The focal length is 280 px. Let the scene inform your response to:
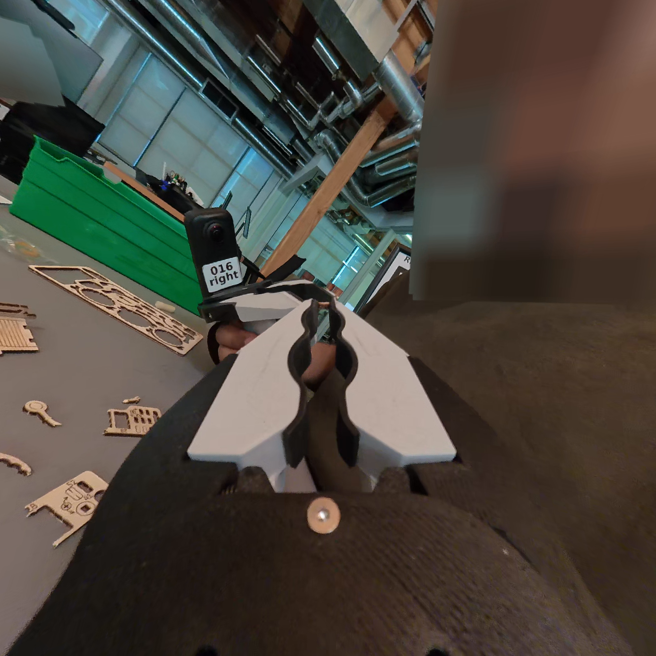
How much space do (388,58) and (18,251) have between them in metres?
2.889

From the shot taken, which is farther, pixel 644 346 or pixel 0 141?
pixel 0 141

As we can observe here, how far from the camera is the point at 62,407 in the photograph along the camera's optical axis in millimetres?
168

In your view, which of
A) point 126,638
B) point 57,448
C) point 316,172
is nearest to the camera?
point 126,638

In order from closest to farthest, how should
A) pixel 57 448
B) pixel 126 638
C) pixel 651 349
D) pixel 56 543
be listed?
pixel 126 638, pixel 56 543, pixel 57 448, pixel 651 349

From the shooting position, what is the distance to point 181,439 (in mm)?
67

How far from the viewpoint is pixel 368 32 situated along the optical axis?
2.035m

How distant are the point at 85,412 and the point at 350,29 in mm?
2920

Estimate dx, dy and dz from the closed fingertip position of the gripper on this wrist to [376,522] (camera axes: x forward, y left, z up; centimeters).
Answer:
(-10.3, -0.9, -4.9)

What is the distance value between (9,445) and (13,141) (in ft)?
11.237

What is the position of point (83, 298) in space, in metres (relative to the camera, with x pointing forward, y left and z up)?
(0.284, 0.252, 0.031)

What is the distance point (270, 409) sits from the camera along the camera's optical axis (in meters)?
0.075

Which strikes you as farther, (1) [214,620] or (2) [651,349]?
(2) [651,349]

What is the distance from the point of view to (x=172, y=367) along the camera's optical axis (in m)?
0.283

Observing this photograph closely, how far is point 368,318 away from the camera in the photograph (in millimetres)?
397

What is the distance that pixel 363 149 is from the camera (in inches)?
109.56

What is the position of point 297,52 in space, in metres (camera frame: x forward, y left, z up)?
(3.448, 0.379, 3.448)

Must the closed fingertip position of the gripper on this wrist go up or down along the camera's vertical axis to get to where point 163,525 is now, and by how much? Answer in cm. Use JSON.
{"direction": "down", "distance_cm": 5.1}

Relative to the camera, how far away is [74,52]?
397.2 centimetres

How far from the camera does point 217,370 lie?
88mm

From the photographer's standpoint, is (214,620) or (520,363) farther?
(520,363)

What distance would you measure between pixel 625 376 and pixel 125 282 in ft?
1.773

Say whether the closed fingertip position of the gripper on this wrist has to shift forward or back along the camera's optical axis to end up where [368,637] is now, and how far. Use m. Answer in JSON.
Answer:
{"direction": "back", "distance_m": 0.115}

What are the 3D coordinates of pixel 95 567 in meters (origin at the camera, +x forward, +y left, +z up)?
(0.047, 0.040, -0.041)

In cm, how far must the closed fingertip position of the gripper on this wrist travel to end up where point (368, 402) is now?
8.4

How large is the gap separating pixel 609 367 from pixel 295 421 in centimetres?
23.0

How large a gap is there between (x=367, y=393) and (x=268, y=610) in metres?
0.050
